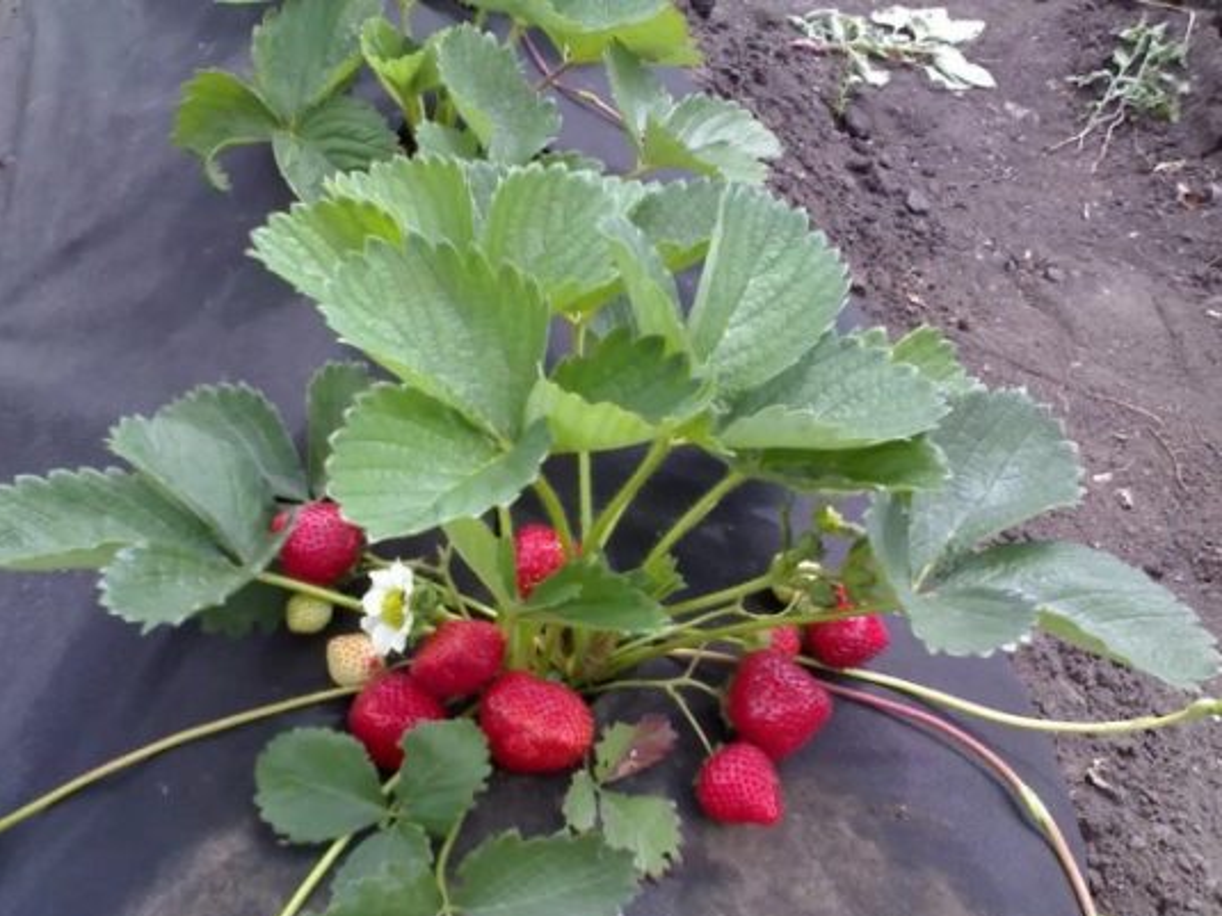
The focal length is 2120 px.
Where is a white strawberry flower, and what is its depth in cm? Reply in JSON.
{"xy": [389, 608], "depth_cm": 65.8}
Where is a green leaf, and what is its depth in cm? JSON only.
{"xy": [1099, 606], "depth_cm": 63.1}
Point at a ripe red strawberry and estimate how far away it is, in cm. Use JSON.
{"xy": [535, 725], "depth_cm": 66.9}
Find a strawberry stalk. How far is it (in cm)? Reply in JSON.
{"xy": [1013, 786], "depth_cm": 71.9}
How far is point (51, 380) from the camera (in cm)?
83.7
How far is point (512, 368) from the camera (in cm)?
58.7
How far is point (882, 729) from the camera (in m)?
0.72
